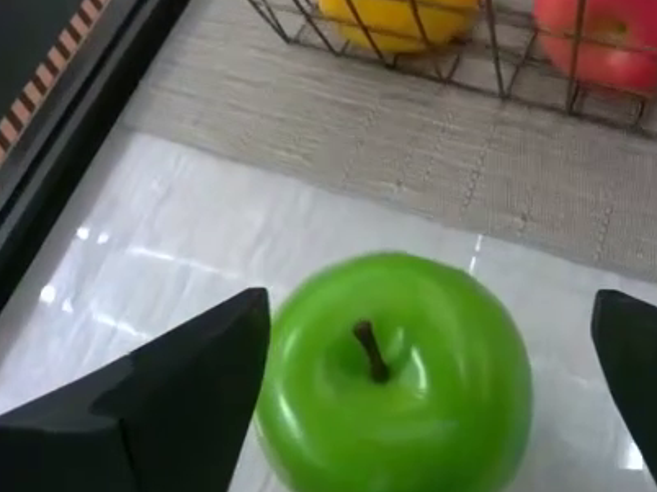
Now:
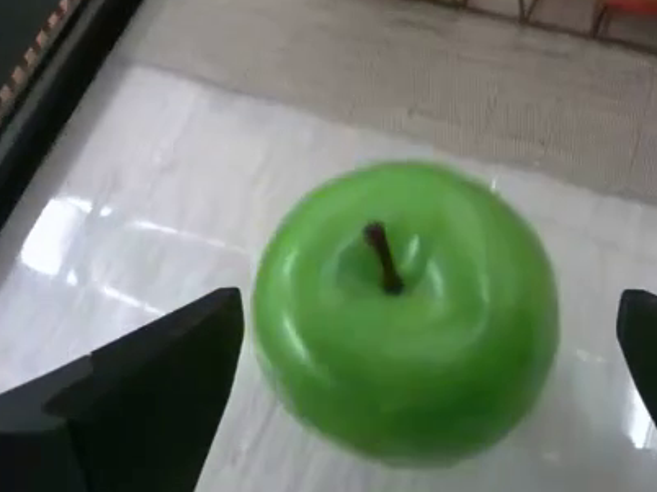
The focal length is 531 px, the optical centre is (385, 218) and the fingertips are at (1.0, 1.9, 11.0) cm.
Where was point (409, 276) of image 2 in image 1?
[395, 364]
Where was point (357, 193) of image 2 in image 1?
[348, 285]
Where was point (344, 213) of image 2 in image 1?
[336, 304]
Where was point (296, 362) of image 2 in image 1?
[292, 443]
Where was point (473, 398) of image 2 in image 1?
[452, 480]
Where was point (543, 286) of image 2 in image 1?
[517, 367]
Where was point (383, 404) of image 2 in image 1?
[370, 486]
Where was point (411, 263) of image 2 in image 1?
[395, 353]
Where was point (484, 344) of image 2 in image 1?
[463, 426]
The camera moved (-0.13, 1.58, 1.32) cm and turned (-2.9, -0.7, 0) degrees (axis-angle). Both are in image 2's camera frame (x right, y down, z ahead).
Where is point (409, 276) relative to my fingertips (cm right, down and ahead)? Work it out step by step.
In image 1: (395, 364)
Lens distortion: small
Without the rotation = (395, 364) rotated by (2.9, 0.7, 0) degrees = (401, 336)
Shift in y = 336 - 276 = 60 px
Pixels from centre = 336 - 218 = 118 px
Depth = (focal length × move down - pixels from centre × move ahead) / shift = (531 × 1.58 - 118 × 1.32) / 60 = (838.98 - 155.76) / 60 = 683.22 / 60 = 11.4 cm
Right of the camera = (x - centre x) × depth / focal length = (409 - 385) × 11.4 / 531 = 0.5 cm
Down from the camera = (y - centre y) × depth / focal length = (276 - 218) × 11.4 / 531 = 1.2 cm
Offset = (right, down, depth) - fingertips = (0.5, 1.2, 11.4) - (1.0, 1.9, 11.0) = (-0.5, -0.7, 0.4) cm
Would closing now pinch that exact spot? maybe
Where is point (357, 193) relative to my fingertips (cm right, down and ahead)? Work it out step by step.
In image 1: (348, 285)
Lens distortion: small
Without the rotation = (348, 285) rotated by (2.9, 0.7, 0) degrees = (355, 258)
Shift in y = 258 - 193 = 65 px
Pixels from centre = 258 - 218 = 40 px
Depth = (focal length × move down - pixels from centre × move ahead) / shift = (531 × 1.58 - 40 × 1.32) / 65 = (838.98 - 52.8) / 65 = 786.18 / 65 = 12.1 cm
Right of the camera = (x - centre x) × depth / focal length = (357 - 385) × 12.1 / 531 = -0.6 cm
Down from the camera = (y - centre y) × depth / focal length = (193 - 218) × 12.1 / 531 = -0.6 cm
Offset = (right, down, depth) - fingertips = (-0.6, -0.6, 12.1) - (1.0, 1.9, 11.0) = (-1.6, -2.5, 1.1) cm
Would closing now pinch that exact spot? no
